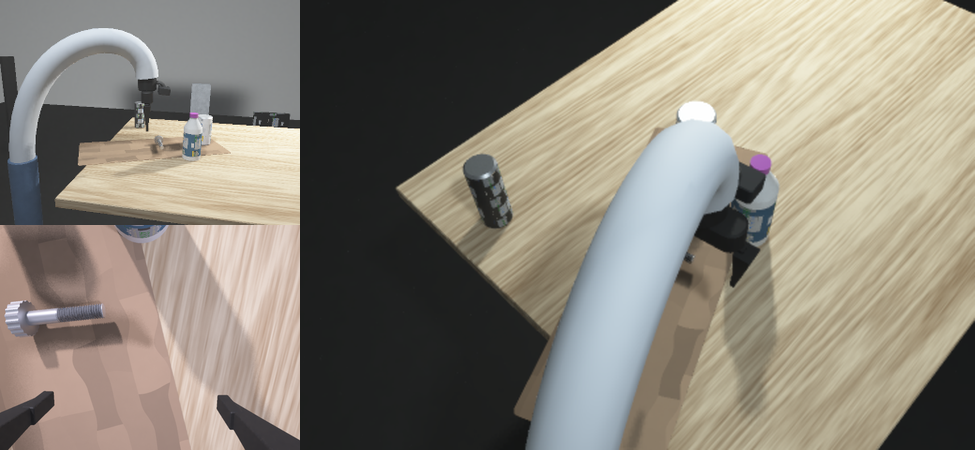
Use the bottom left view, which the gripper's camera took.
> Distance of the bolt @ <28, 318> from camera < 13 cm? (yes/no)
no
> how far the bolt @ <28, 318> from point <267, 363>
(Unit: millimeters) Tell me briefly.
The 3D distance between the bolt @ <28, 318> and point <267, 363> comes to 270 mm.
